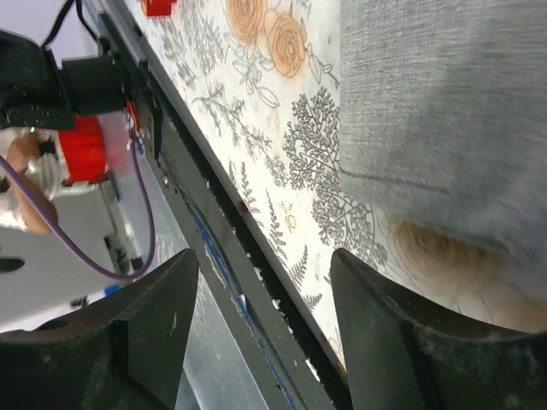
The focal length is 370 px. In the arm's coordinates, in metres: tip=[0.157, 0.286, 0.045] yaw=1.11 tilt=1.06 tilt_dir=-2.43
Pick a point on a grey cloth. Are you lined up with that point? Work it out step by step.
Grey cloth: pixel (482, 81)
Going straight down, the gripper lands at: (345, 224)
Offset right in the picture: about 0.044 m
Offset up in the picture: about 0.070 m
Picture right, in the arm's axes = (cos(yaw), sin(yaw)) = (cos(1.11), sin(1.11)) = (0.445, 0.896)
Picture up, in the arm's axes = (-sin(yaw), cos(yaw)) = (-0.896, 0.445)
Move = offset right * picture right + offset up * picture up = 0.044 * (0.445, 0.896) + 0.070 * (-0.896, 0.445) = (-0.043, 0.071) m
Target = tip + move = (0.157, 0.286) + (-0.043, 0.071) = (0.114, 0.357) m
Length of the move = sqrt((-0.043)^2 + 0.071^2) = 0.083 m
Lined up (within 0.02 m)? 0.083 >= 0.02, so no
